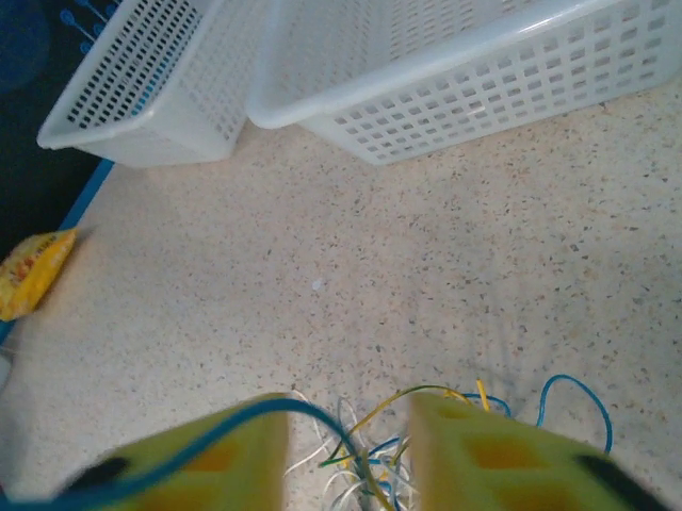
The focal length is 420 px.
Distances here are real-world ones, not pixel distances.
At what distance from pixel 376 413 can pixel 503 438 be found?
177 mm

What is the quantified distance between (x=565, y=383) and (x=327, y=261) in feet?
0.561

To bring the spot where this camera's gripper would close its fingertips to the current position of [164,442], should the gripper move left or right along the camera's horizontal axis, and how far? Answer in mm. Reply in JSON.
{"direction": "left", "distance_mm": 32}

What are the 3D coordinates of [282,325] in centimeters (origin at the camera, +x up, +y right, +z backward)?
(-4.8, -4.3, -30.4)

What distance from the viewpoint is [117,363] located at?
1.275ft

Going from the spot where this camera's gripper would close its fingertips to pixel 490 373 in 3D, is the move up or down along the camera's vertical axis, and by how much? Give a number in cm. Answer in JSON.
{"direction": "down", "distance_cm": 2.4}

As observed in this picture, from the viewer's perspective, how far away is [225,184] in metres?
0.423

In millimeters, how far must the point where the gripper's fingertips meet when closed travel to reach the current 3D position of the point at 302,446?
181

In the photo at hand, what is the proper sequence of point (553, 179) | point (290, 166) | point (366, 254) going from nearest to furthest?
point (553, 179) → point (366, 254) → point (290, 166)

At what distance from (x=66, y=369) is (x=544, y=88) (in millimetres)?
492

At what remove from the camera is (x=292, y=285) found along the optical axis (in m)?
0.315

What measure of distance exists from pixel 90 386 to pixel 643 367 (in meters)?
0.437

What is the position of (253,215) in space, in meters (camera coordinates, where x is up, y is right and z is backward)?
(0.040, -0.081, -0.378)

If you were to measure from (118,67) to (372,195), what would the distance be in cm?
43.2

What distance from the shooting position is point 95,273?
1.604ft

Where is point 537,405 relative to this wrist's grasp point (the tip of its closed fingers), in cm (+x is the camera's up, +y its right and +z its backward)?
(-3.5, 9.2, -10.6)

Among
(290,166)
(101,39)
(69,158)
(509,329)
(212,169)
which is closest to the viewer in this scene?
(509,329)

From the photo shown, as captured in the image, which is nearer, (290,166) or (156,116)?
(156,116)

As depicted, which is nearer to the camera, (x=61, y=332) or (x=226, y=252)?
(x=226, y=252)

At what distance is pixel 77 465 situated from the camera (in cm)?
35.5

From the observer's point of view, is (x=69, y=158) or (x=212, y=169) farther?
(x=69, y=158)

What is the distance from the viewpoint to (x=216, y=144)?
417mm

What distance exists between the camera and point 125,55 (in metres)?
0.539

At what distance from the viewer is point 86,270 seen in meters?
0.502

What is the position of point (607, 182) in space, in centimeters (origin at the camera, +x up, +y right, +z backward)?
(4.2, 14.6, -22.7)

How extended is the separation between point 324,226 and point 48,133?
376mm

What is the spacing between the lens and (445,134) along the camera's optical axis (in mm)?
266
